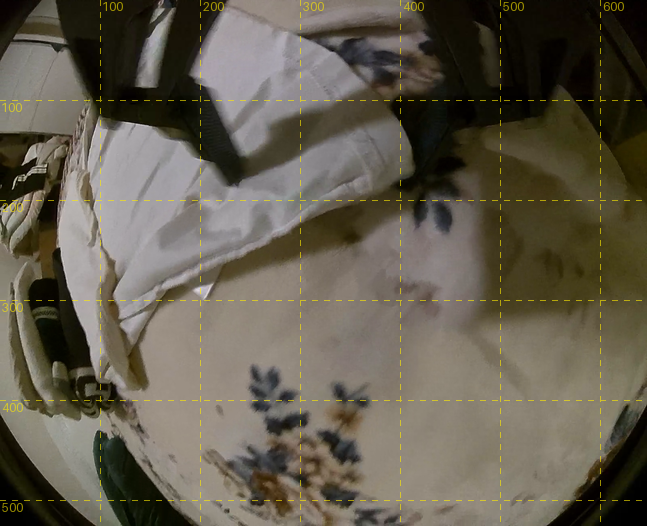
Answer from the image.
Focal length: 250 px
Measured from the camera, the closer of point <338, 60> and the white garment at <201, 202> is point <338, 60>.
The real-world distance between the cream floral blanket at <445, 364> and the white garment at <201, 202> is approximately sixteen centimetres.
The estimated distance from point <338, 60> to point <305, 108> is four centimetres.
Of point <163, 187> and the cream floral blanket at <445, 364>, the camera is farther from point <163, 187>.
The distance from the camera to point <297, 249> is twelve centimetres.
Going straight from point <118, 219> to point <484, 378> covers thirty centimetres.
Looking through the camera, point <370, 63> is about ten centimetres away.
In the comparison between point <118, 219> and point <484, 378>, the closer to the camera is point <484, 378>.
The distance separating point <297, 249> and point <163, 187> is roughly eleven centimetres.
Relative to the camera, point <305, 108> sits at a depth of eleven centimetres.
